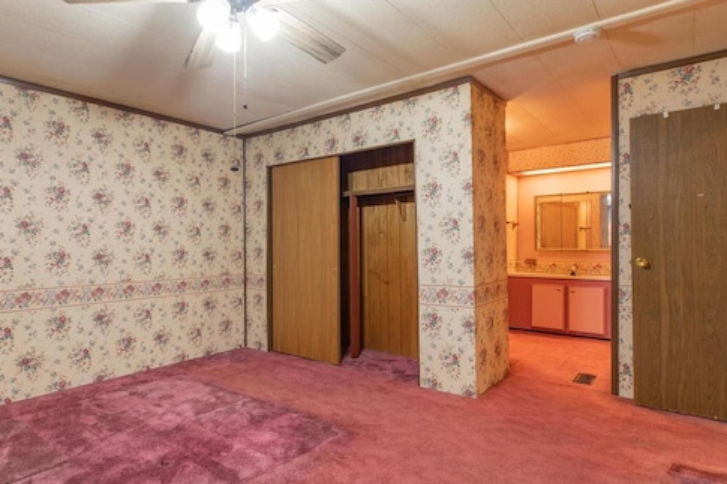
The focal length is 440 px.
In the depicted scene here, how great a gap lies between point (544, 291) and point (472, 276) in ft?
8.86

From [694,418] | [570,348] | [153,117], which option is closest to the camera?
[694,418]

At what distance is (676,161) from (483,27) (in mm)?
1627

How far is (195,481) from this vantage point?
84.3 inches

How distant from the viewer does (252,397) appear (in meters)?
3.34

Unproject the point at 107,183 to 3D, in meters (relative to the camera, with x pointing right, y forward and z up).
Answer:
(-2.30, 3.80, 0.52)

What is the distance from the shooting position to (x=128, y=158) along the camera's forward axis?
3.95 m

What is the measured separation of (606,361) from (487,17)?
3.48 meters

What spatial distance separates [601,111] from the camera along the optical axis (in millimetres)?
4293

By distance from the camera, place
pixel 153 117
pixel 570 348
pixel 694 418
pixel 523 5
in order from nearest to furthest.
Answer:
pixel 523 5
pixel 694 418
pixel 153 117
pixel 570 348

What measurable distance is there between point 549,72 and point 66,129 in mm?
3886

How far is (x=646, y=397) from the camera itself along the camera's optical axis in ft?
10.3

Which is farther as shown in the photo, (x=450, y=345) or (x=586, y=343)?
(x=586, y=343)

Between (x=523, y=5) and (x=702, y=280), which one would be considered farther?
(x=702, y=280)

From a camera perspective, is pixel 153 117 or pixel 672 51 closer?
pixel 672 51

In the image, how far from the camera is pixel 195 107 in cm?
399

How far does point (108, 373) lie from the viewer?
3759 millimetres

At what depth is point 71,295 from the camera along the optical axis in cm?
354

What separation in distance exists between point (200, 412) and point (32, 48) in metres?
2.66

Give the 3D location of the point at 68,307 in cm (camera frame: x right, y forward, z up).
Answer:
(-247, 352, -55)

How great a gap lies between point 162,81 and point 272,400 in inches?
103

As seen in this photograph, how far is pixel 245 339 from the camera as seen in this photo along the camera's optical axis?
505 centimetres

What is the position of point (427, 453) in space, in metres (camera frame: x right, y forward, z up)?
(0.36, 2.49, -1.19)
